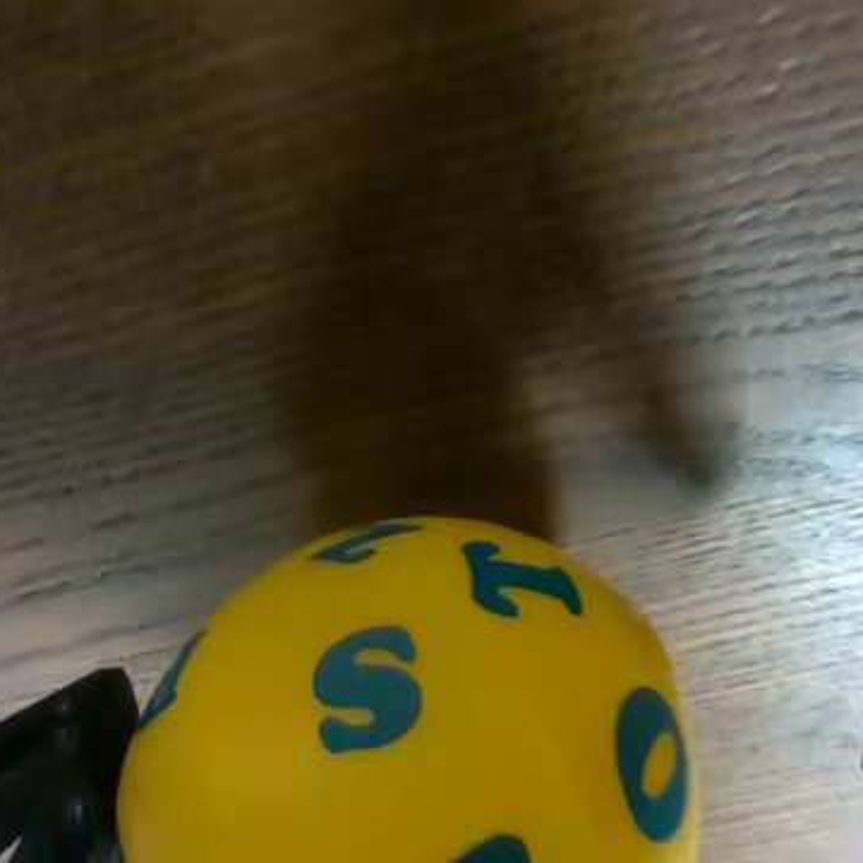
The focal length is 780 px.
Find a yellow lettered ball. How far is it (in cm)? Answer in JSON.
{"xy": [413, 710], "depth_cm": 6.8}
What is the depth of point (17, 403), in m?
0.105
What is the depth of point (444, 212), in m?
0.095
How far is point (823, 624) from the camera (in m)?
0.126
